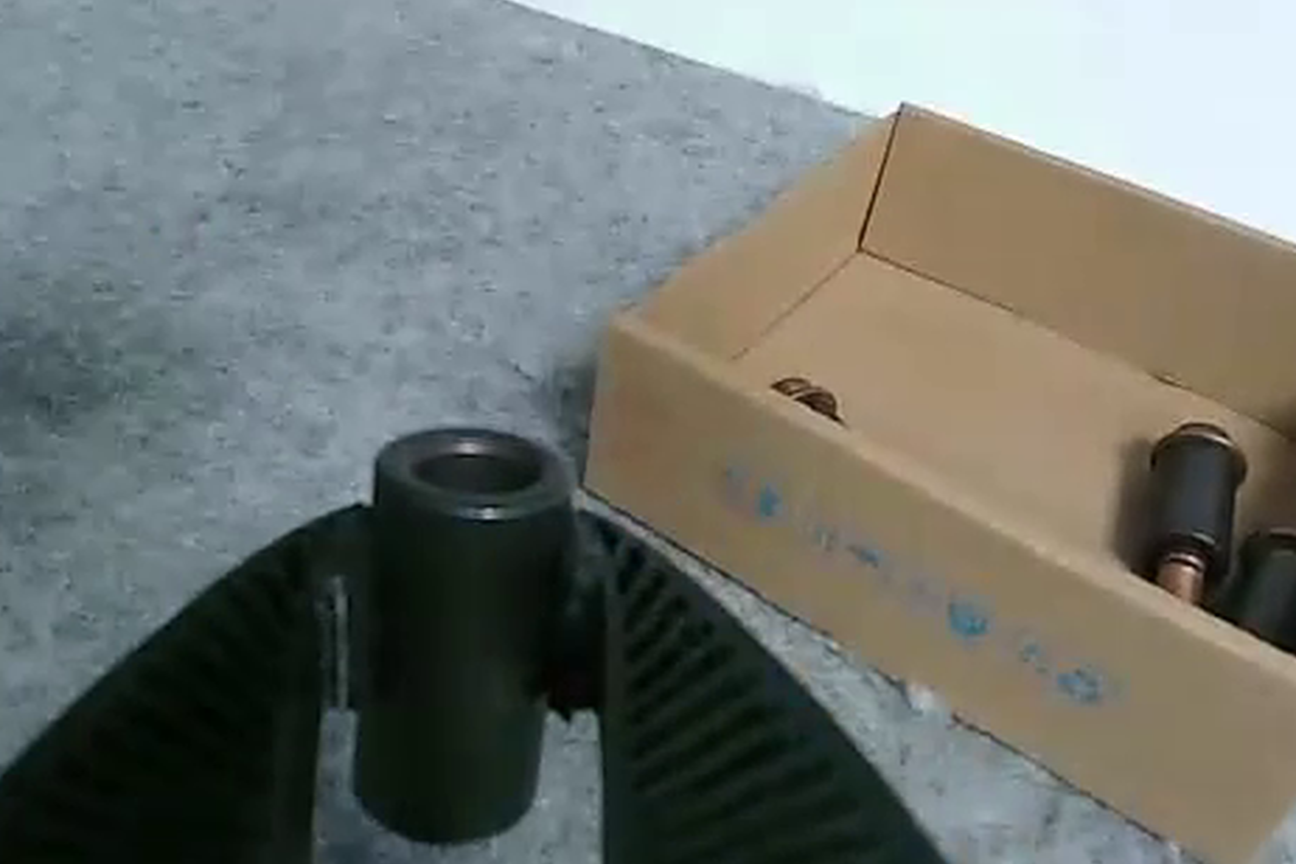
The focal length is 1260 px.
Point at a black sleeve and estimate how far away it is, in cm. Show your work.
Location: (464, 598)
Edge pixels: (464, 427), (464, 842)
Span in the image = 842 - 427 = 415 px
Real span ≈ 4.1 cm
Depth = focal length * real span / span in the image = 1260 * 4.1 / 415 = 12.4 cm
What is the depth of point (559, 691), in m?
0.123
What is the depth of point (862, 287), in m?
0.377
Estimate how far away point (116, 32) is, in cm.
48.1
